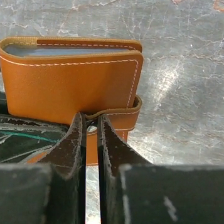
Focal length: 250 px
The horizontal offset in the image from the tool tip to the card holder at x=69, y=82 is 1 centimeter to the left.
